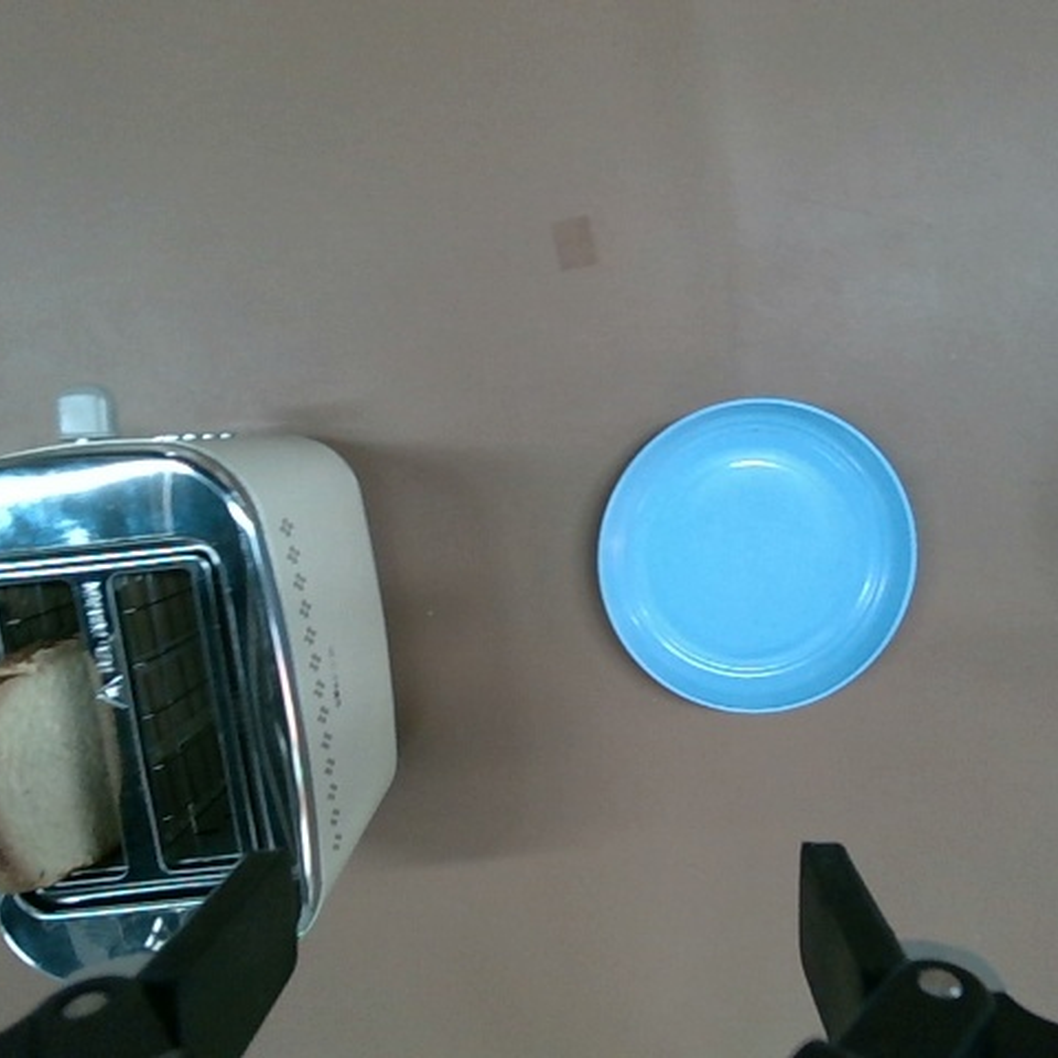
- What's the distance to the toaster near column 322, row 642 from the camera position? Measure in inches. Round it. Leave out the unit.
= 17
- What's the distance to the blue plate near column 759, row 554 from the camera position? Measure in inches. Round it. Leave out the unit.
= 22
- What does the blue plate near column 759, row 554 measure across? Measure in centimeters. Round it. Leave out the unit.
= 20
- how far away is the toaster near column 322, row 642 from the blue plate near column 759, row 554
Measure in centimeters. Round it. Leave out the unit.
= 27
